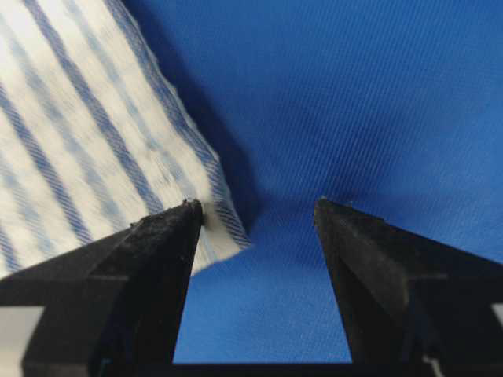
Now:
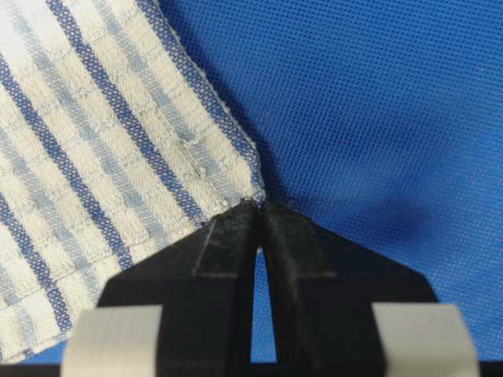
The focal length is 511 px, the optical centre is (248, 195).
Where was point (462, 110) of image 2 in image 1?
[426, 109]
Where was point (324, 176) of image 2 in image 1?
[304, 177]
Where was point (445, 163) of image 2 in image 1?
[414, 159]
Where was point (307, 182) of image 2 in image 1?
[289, 183]
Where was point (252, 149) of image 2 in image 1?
moved
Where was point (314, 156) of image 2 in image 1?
[293, 159]
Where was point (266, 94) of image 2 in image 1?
[246, 105]
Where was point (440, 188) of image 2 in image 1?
[411, 182]
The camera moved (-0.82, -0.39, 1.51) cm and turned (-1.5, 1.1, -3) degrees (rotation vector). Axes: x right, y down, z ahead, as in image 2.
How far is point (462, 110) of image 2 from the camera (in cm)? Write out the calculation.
In image 1: (426, 109)
Lens distortion: small
Corrected for the turn = (426, 109) rotated by (1.5, -1.1, 3) degrees = (420, 105)
Disparity in x = 420 - 462 = -42 px
Pixels from centre = 420 - 248 = 172 px
Depth = (focal length * move right - pixels from centre * move ahead) / disparity = (511 * (-0.82) - 172 * 1.51) / (-42) = (-419.02 - 259.72) / (-42) = -678.74 / (-42) = 16.2 cm
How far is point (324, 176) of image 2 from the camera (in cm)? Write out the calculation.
In image 1: (304, 177)
Lens distortion: small
Corrected for the turn = (304, 177) rotated by (1.5, -1.1, 3) degrees = (295, 166)
Disparity in x = 295 - 324 = -29 px
Pixels from centre = 295 - 248 = 47 px
Depth = (focal length * move right - pixels from centre * move ahead) / disparity = (511 * (-0.82) - 47 * 1.51) / (-29) = (-419.02 - 70.97) / (-29) = -489.99 / (-29) = 16.9 cm
